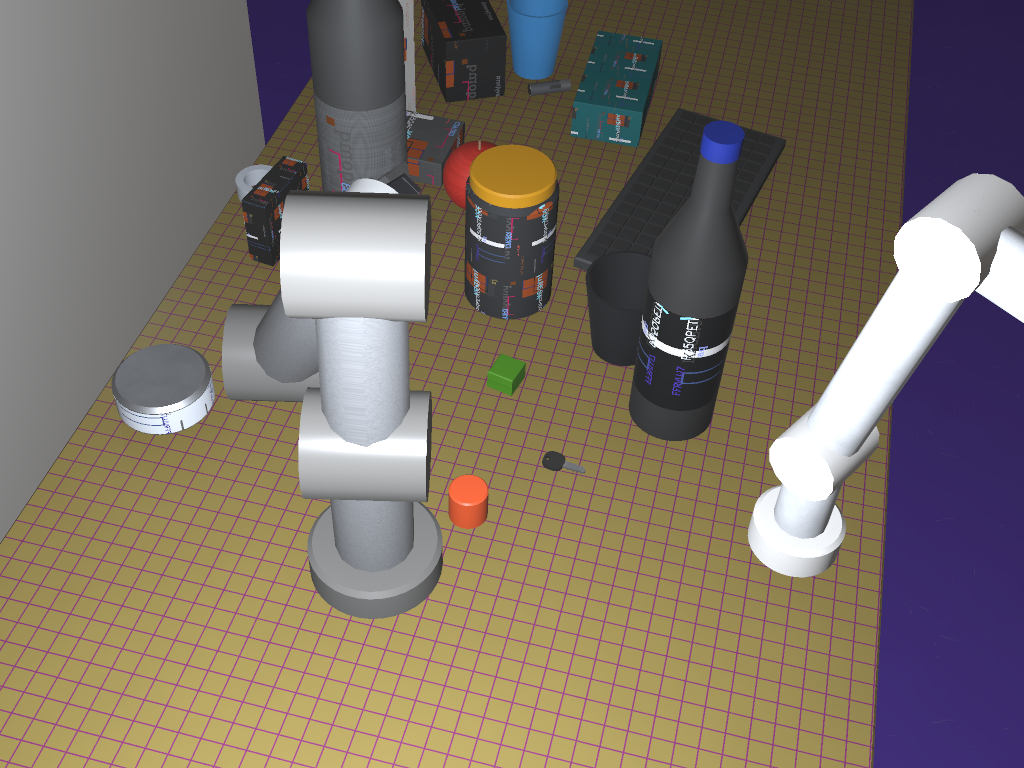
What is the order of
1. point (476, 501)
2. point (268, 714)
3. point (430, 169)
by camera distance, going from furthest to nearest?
point (430, 169), point (476, 501), point (268, 714)

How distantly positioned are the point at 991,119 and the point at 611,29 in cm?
131.1

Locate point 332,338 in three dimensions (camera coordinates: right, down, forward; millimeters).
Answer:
(-115, -29, 792)

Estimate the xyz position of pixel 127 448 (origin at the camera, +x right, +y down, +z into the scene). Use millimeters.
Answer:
(-332, 56, 1065)

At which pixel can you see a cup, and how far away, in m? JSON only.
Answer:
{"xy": [535, 35], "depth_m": 1.429}

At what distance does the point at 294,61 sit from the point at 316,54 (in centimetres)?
154.3

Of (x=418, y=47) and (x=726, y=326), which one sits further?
(x=418, y=47)

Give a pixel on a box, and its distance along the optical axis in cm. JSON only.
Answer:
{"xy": [464, 48], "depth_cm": 139.4}

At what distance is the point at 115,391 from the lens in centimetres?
106.5

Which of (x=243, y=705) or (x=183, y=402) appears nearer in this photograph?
(x=243, y=705)

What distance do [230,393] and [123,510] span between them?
133 mm

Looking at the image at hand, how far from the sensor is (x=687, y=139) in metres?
1.379

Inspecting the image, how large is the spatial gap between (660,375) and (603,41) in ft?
1.887

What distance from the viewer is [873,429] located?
925 millimetres

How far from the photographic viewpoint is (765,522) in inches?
39.04

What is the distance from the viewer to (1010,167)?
243.5 centimetres

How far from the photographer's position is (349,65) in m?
1.119

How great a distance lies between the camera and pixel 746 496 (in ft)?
3.458

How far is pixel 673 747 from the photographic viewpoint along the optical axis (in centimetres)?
89.2
